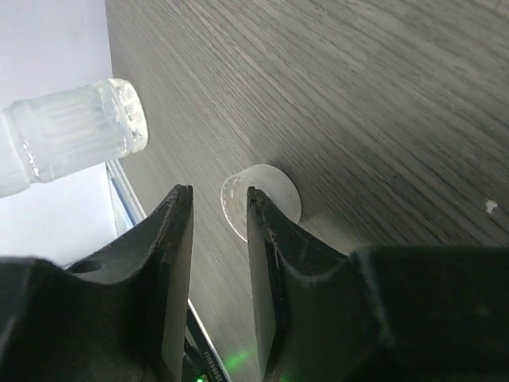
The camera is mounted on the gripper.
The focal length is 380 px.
Q1. If the photo were rotated 180 degrees, which side of the white bottle cap at x=281, y=186 would the capped bottle at x=34, y=145 be on, right or left?
A1. right

Q2. If the white bottle cap at x=281, y=186 is going to bump into the capped bottle at x=34, y=145 by moving sideways, it has to move which way in the picture, left or right?
A2. left

Q3. If the camera may only move in a straight line, which of the capped bottle at x=34, y=145 or the white bottle cap at x=281, y=186 is the longer trip to bump?
A3. the capped bottle

